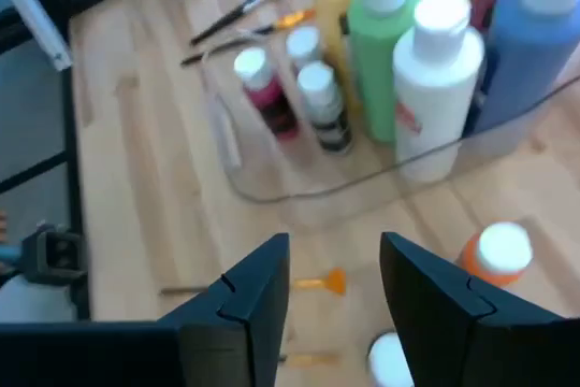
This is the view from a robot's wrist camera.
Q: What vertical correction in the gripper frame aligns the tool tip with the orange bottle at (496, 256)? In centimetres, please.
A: down by 4.2
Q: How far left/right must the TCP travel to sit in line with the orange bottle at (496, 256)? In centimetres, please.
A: right by 8.9
